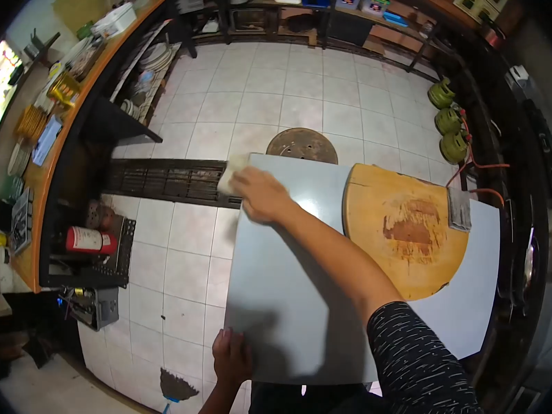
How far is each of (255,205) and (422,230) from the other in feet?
1.388

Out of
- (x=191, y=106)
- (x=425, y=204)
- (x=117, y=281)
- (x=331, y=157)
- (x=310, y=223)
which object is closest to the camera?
(x=310, y=223)

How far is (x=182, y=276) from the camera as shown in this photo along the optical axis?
111.6 cm

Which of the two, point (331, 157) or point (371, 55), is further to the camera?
point (371, 55)

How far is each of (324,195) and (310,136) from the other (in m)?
0.651

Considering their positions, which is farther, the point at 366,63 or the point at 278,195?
the point at 366,63

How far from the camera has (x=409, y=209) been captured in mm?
458

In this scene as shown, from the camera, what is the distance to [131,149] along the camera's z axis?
1.262m

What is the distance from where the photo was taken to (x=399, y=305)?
0.239 m

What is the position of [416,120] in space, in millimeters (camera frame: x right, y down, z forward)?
(1108, -694, 1301)

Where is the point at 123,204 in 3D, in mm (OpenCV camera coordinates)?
(-1068, -26, 1209)

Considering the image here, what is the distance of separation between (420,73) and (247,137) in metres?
1.758

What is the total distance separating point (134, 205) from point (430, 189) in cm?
157.2

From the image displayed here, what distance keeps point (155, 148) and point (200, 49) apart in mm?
1028

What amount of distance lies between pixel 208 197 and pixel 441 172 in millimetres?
1672

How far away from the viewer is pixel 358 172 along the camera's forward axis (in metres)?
0.483

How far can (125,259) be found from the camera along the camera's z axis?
1.112 meters

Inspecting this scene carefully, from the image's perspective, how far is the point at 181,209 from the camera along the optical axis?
1.222 metres

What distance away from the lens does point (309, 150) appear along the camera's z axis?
0.800 meters

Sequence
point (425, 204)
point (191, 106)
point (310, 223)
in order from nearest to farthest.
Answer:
point (310, 223), point (425, 204), point (191, 106)

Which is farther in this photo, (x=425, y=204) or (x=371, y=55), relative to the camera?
(x=371, y=55)

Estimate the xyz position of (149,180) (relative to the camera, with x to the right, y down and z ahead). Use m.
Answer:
(-0.894, -0.195, 1.301)

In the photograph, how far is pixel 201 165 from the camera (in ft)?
4.572
